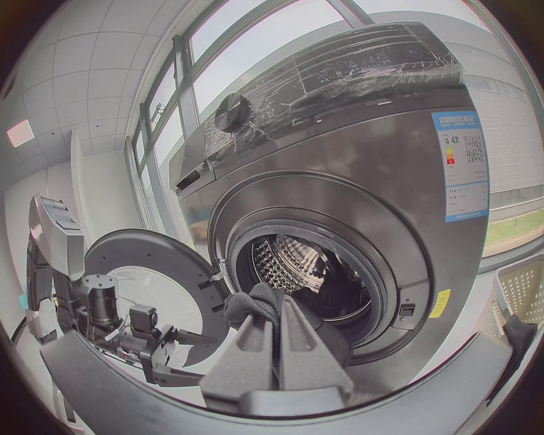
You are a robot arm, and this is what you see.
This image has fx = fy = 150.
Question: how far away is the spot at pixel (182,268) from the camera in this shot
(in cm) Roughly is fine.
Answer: Roughly 29 cm from the viewpoint.

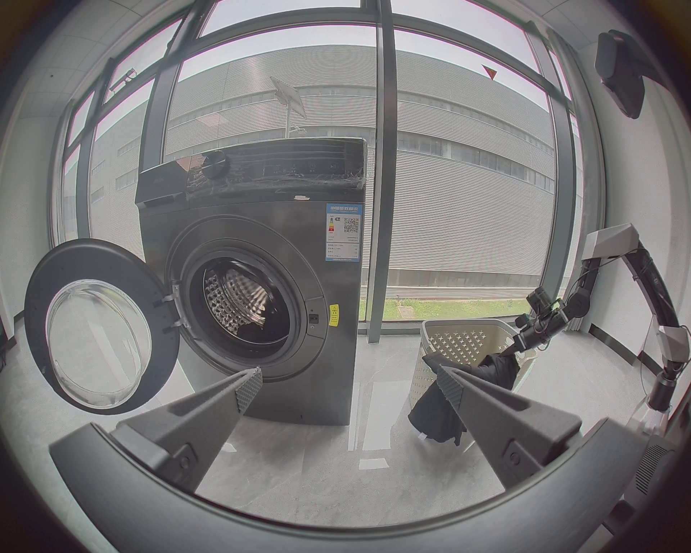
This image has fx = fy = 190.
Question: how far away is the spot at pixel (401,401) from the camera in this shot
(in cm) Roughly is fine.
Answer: Roughly 66 cm from the viewpoint.

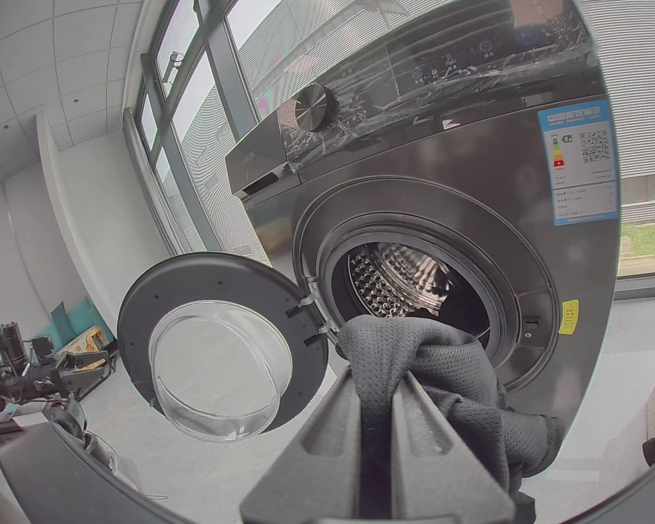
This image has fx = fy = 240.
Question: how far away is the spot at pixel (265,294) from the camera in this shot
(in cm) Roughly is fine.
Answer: Roughly 44 cm from the viewpoint.

